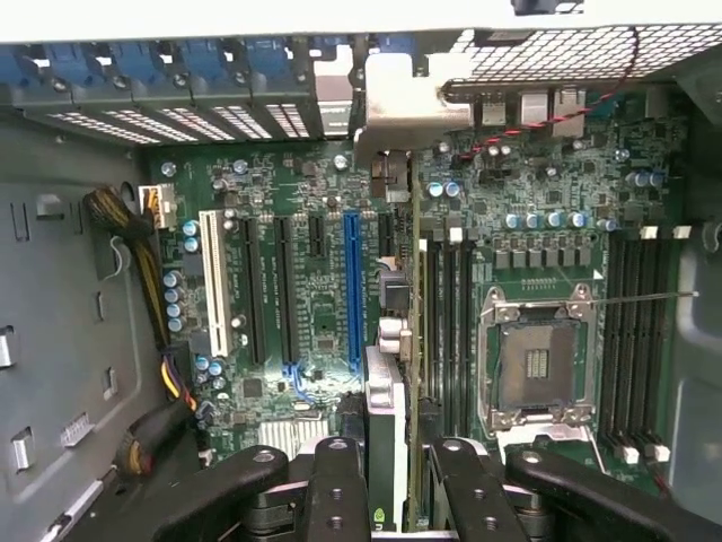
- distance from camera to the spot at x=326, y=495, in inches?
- 3.3 in
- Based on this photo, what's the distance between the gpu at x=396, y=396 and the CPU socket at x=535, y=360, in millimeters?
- 189 mm
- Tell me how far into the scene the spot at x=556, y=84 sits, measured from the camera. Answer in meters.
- 0.226 m
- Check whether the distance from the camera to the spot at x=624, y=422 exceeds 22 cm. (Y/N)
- Y
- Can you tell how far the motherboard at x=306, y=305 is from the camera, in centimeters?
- 27.4 cm
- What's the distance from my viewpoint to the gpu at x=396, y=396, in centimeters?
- 12.8 cm
